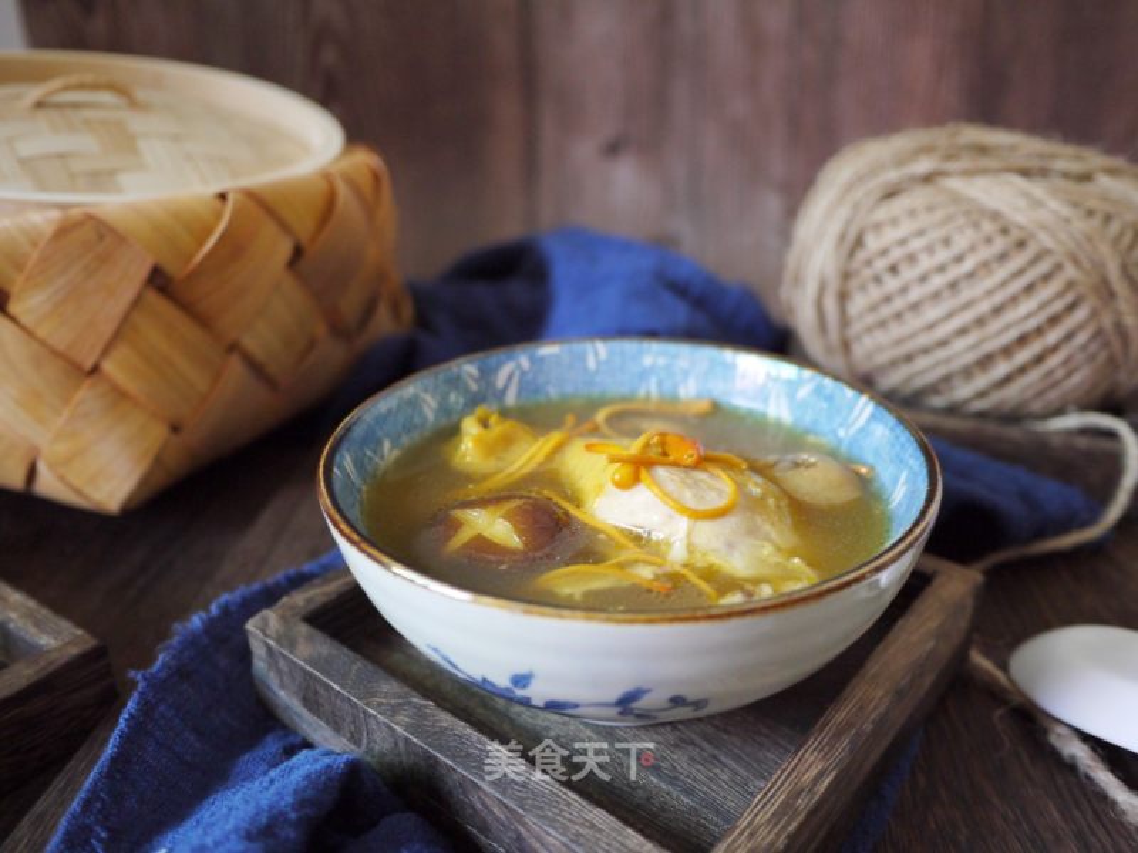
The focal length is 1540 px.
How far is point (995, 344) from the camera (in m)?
0.568
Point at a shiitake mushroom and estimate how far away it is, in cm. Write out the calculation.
Pixel: (501, 530)
Endpoints: (423, 538), (576, 528)
Span in the image = sqrt((576 - 423)**2 + (538 - 528)**2) = 153 px
Physical span ~ 4.1 cm
Distance = focal length * physical span / span in the image = 1540 * 4.1 / 153 = 41.3 cm
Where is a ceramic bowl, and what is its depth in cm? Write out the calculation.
Pixel: (630, 641)
Endpoints: (332, 530), (925, 539)
Span in the image = sqrt((925 - 332)**2 + (539 - 530)**2) = 593 px
Physical span ~ 14.5 cm
Distance = focal length * physical span / span in the image = 1540 * 14.5 / 593 = 37.7 cm
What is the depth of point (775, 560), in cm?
40.9
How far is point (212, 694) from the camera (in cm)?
43.5
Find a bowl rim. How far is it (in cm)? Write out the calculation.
Pixel: (632, 617)
Endpoints: (320, 498), (935, 515)
Span in the image = sqrt((935 - 320)**2 + (515 - 498)**2) = 615 px
Physical span ~ 14.6 cm
Distance = focal length * physical span / span in the image = 1540 * 14.6 / 615 = 36.6 cm
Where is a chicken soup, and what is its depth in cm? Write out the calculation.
Pixel: (625, 506)
Endpoints: (364, 502), (885, 511)
Span in the image = sqrt((885 - 364)**2 + (511 - 502)**2) = 521 px
Physical span ~ 14.3 cm
Distance = focal length * physical span / span in the image = 1540 * 14.3 / 521 = 42.3 cm
